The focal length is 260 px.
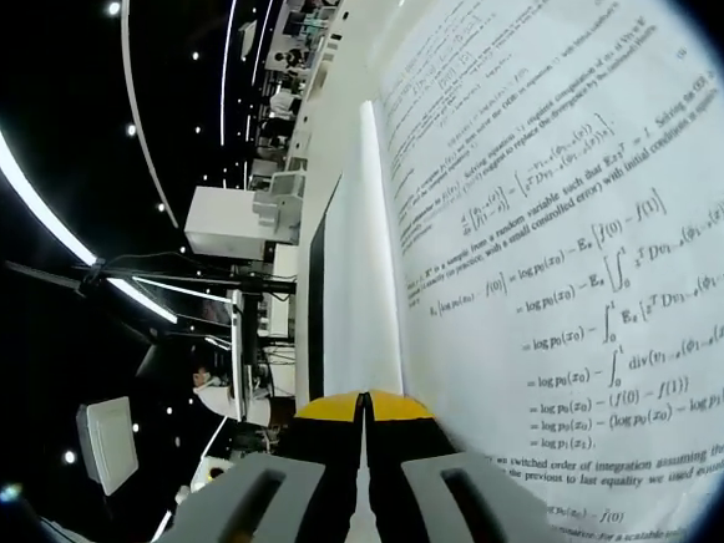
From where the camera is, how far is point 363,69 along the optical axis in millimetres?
273

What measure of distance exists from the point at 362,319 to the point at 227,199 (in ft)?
15.475

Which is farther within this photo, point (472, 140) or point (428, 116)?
point (428, 116)

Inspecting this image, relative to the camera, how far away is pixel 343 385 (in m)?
0.187

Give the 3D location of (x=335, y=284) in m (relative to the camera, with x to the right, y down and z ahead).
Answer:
(-0.024, 0.012, 0.243)

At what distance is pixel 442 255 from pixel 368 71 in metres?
0.284

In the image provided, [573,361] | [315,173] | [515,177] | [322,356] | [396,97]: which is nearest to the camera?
[573,361]

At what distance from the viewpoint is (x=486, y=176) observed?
69 mm

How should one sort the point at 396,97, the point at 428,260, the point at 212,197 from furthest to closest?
1. the point at 212,197
2. the point at 396,97
3. the point at 428,260

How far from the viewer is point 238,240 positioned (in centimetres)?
402.5

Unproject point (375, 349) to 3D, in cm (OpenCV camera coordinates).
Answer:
(0.7, 4.0, 13.0)

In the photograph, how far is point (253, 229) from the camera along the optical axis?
3983 millimetres

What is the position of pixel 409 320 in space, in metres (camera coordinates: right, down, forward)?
(0.019, 0.020, 0.104)

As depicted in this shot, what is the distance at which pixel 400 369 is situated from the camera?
0.352 feet

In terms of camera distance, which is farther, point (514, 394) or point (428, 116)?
point (428, 116)

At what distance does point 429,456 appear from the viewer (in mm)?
63

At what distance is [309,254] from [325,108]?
1.254ft

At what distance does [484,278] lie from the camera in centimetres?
6.8

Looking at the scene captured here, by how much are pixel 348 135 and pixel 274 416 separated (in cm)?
209.4

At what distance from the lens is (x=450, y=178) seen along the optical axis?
0.281 ft

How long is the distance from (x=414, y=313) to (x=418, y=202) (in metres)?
0.045

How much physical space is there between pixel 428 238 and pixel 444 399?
0.058 meters

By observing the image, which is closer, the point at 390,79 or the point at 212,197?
the point at 390,79
